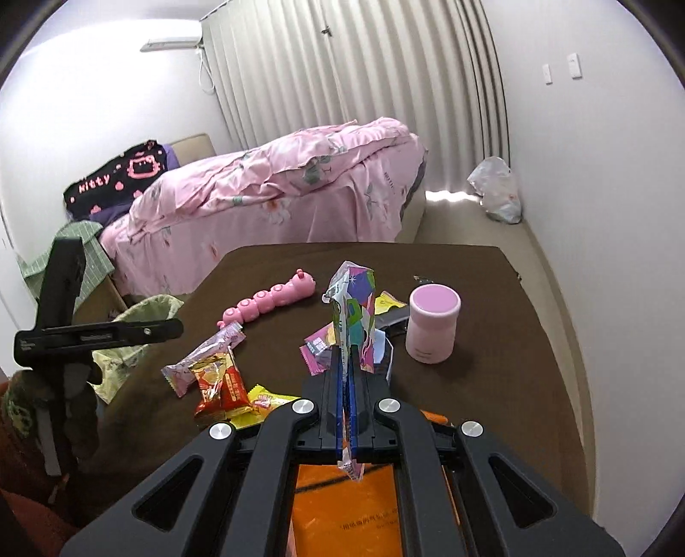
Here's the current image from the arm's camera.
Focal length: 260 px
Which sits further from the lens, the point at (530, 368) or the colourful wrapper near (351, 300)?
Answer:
the point at (530, 368)
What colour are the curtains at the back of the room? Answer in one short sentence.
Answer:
The curtains are an off-white or cream colour.
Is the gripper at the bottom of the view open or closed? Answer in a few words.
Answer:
It looks closed.
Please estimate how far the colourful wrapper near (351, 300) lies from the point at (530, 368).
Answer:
around 231 millimeters
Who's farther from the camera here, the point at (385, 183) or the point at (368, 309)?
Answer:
the point at (385, 183)
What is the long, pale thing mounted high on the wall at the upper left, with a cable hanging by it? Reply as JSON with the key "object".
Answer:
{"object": "air conditioner"}
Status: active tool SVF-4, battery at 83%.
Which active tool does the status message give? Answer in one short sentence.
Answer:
The active tool is SVF-4.
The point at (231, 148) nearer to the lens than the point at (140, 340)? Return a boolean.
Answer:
false
